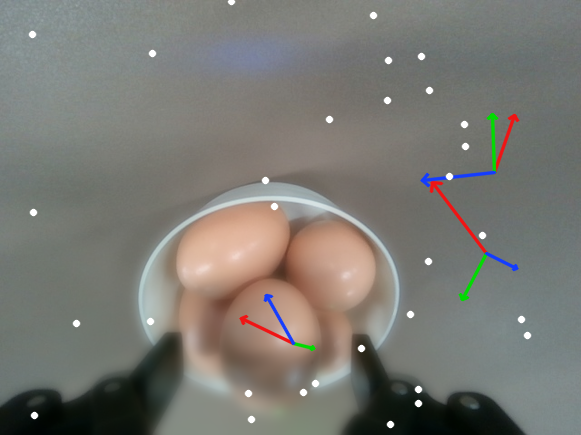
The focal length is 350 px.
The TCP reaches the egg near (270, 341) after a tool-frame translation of zero centimetres right, two centimetres up and three centimetres back.
